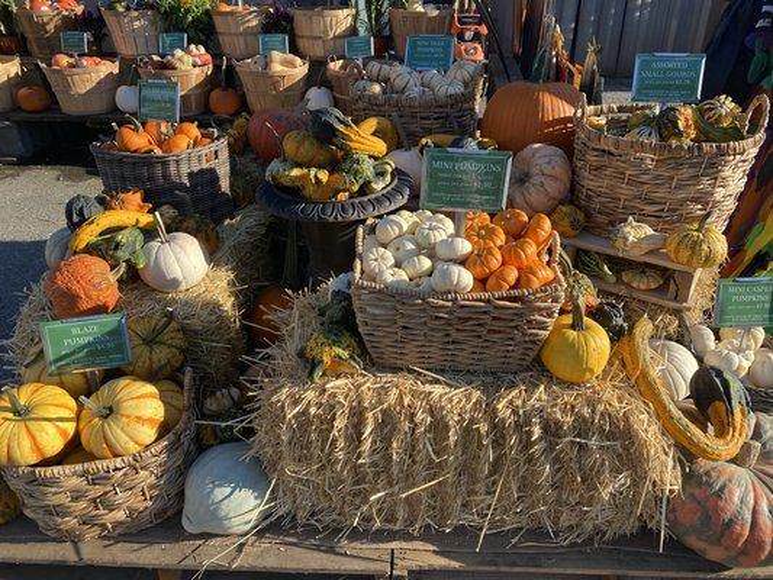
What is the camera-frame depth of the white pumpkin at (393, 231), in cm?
227.0
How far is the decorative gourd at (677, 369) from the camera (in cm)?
235.7
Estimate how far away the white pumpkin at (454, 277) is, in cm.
193.7
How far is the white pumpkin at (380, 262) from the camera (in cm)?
209.6
